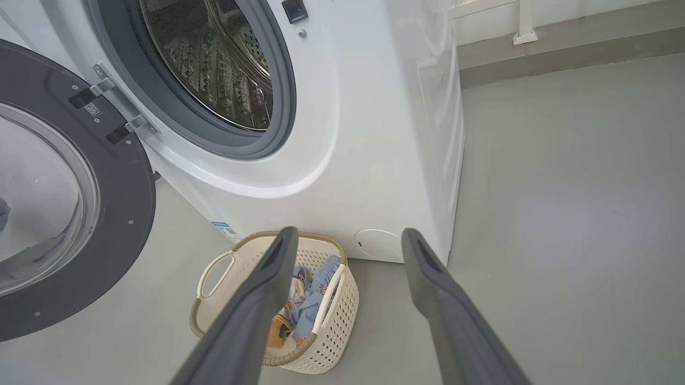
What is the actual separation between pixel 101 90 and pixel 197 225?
1.998 ft

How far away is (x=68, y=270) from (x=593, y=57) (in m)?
1.351

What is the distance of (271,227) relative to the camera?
0.591 metres

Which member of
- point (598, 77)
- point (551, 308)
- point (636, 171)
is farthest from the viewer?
point (598, 77)

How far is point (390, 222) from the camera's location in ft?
1.373

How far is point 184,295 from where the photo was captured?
27.57 inches

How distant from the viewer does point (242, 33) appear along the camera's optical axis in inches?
22.68

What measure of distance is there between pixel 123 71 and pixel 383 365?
61.5 centimetres

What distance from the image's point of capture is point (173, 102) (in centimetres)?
45.4

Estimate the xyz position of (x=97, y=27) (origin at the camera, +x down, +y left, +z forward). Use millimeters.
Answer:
(-232, 344, 354)

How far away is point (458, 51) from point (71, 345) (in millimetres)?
1589

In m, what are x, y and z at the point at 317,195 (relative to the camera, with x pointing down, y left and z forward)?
(0.007, 0.040, 0.437)

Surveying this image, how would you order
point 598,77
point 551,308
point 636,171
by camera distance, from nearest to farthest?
point 551,308 < point 636,171 < point 598,77

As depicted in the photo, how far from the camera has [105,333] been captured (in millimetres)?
703

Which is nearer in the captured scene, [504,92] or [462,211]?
[462,211]

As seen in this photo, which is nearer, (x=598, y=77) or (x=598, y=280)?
(x=598, y=280)

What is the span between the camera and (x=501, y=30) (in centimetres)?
90.6

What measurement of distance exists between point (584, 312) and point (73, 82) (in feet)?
2.743

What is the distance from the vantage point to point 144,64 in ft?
1.380

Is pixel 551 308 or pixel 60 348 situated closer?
pixel 551 308

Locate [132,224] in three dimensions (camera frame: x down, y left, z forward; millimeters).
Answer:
(62, 393, 489)

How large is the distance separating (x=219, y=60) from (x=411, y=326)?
629 millimetres

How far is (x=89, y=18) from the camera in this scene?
0.348m
